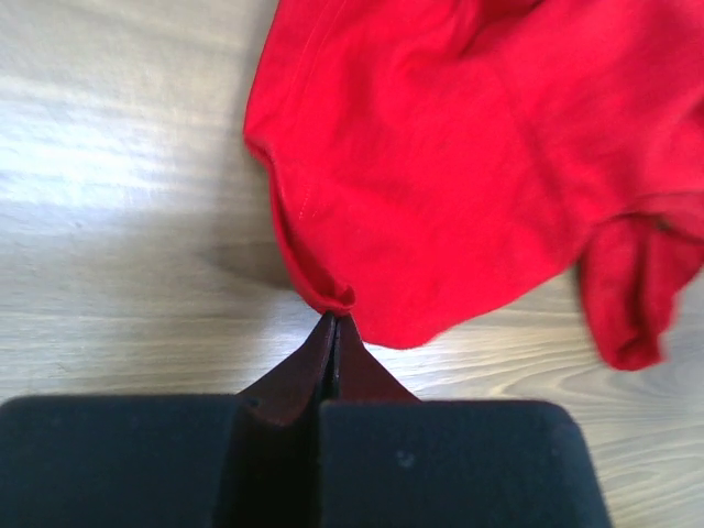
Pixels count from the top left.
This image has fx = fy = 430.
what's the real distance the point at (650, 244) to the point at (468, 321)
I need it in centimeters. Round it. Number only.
12
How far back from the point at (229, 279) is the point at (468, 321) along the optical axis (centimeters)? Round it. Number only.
5
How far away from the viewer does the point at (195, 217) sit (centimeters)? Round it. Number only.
16
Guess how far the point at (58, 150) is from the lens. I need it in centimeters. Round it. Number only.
14
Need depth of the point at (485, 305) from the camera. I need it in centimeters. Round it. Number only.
22
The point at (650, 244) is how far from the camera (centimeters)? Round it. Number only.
25
